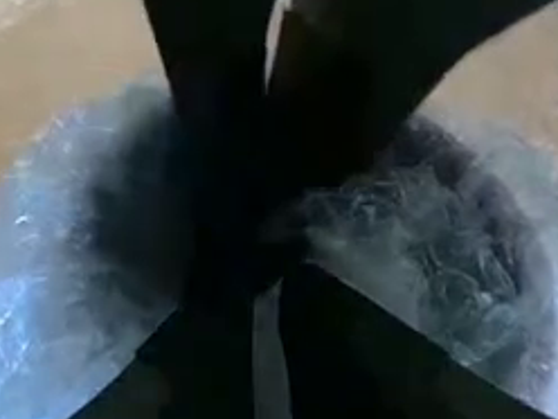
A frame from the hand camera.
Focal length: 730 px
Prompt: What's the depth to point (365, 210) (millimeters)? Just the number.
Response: 131

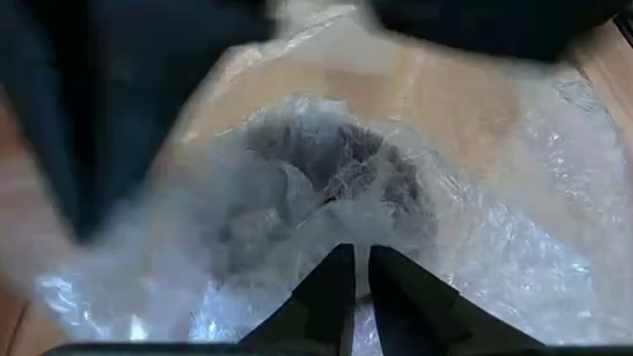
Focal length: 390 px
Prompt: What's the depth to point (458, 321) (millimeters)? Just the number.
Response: 62

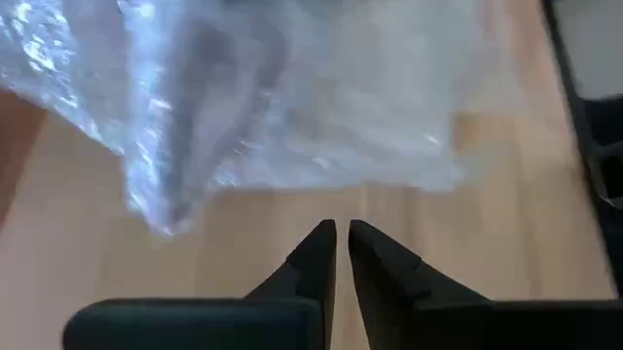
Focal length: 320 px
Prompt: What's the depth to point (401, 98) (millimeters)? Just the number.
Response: 249

